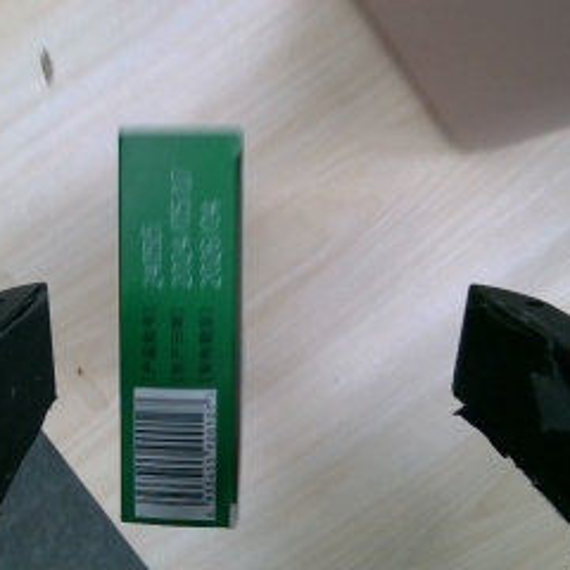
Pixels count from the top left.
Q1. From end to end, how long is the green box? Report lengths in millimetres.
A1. The longest side of the green box is approximately 91 mm.

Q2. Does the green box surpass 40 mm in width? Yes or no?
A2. no

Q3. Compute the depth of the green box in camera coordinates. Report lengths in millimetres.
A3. From the lens, the green box is about 115 mm away.

